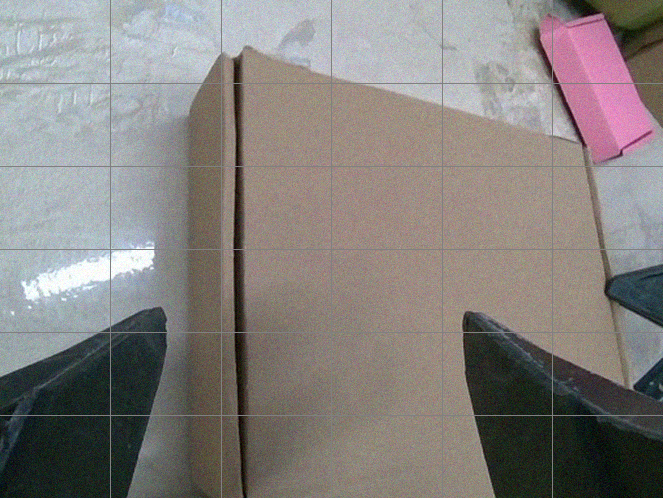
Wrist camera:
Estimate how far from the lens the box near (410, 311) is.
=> 0.234 m.
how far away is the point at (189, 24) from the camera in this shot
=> 0.280 m.
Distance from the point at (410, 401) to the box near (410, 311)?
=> 0.040 m.
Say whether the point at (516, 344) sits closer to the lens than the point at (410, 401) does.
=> Yep.
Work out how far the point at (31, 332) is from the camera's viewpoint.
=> 0.214 m.
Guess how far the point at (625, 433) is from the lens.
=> 0.066 m.
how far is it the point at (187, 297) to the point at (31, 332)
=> 0.067 m.
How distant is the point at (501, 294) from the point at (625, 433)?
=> 0.211 m.
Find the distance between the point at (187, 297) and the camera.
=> 0.250 m.
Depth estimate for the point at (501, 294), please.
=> 0.271 m.
